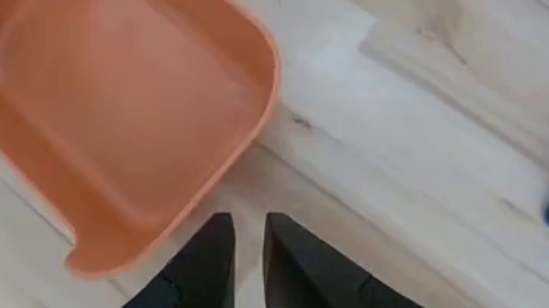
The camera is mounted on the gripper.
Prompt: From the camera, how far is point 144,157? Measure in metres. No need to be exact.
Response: about 0.29 m

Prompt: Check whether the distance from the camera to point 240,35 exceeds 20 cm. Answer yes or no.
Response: yes

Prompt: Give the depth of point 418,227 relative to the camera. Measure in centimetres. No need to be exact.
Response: about 28 cm

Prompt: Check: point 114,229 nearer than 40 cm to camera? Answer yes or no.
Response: yes

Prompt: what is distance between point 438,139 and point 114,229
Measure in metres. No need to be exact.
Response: about 0.19 m

